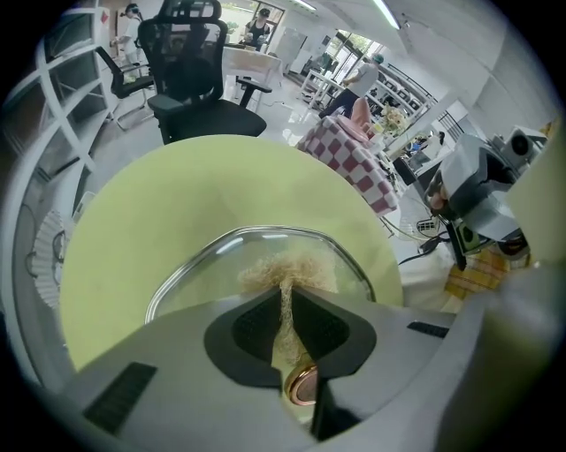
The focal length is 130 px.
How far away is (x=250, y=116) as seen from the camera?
0.709m

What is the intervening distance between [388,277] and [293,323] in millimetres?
247

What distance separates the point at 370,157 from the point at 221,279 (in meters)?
0.863

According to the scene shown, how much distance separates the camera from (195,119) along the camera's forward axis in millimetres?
544

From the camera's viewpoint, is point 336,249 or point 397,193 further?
point 397,193

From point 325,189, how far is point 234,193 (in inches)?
6.47

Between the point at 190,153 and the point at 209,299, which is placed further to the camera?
the point at 190,153

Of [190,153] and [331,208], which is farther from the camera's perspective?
[331,208]

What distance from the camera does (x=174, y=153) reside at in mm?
155

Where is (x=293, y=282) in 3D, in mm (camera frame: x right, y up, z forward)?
(8, -52, 110)

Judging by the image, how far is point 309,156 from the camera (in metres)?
0.267

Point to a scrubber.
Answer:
[283,264]

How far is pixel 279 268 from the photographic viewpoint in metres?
0.116

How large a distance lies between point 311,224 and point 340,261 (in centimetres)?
7.0

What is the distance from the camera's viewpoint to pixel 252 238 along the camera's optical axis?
0.151 m

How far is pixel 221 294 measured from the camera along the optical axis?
0.119 metres

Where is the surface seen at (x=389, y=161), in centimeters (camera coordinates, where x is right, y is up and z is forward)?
(69.2, 40.0, 69.7)

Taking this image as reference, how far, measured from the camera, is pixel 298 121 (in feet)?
6.533
